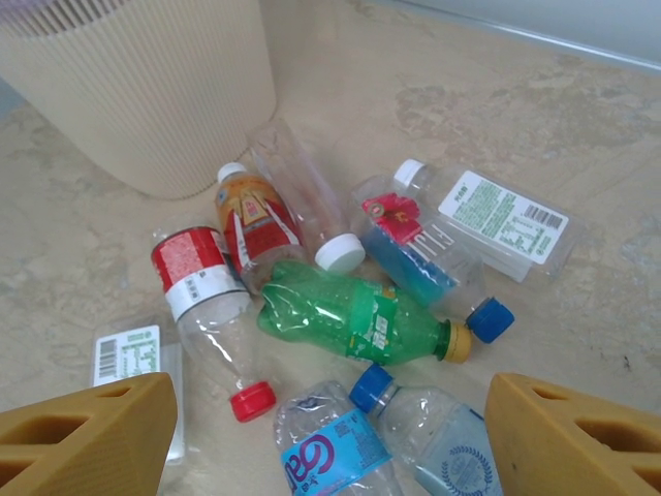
Question: Is this statement true or false: the red cap at (255, 400) is not to the right of the close bottle at (430, 431)?
a) true b) false
Answer: a

Question: To move the view from the close bottle at (430, 431) over to the red cap at (255, 400), should the camera pan left or right?
a) right b) left
Answer: b

